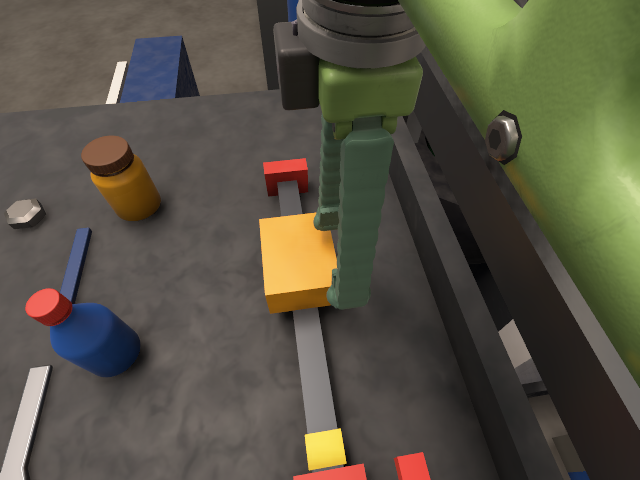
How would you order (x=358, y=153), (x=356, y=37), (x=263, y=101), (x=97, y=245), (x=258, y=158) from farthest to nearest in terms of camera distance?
(x=263, y=101), (x=258, y=158), (x=97, y=245), (x=358, y=153), (x=356, y=37)

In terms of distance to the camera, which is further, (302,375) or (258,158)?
(258,158)

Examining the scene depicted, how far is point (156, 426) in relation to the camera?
1.286 feet

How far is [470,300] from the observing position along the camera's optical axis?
0.41 meters

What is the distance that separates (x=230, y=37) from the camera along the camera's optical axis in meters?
2.69

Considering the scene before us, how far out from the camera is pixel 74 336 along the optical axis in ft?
1.14

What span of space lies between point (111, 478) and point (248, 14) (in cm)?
326.1

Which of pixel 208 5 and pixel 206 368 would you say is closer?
pixel 206 368

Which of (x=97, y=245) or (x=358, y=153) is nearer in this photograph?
(x=358, y=153)

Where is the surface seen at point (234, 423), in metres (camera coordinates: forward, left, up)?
(0.394, 0.092, -0.198)

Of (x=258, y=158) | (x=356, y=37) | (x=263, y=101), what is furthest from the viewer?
(x=263, y=101)

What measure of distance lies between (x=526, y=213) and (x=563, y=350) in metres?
0.13

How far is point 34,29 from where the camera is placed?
274.3 centimetres

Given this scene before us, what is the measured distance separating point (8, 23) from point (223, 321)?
369.2 cm

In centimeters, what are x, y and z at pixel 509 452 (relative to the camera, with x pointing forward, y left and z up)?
(34.2, -17.8, -19.9)

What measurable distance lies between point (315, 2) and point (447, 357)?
0.40m

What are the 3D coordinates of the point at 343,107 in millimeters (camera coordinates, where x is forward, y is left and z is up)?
(193, -12, 70)

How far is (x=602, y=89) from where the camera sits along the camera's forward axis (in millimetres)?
30

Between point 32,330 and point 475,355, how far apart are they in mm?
523

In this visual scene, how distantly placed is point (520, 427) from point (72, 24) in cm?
369.0

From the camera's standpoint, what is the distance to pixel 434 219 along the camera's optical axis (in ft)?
1.56

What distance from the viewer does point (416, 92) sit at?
0.19 metres

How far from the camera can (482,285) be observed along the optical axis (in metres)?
1.21
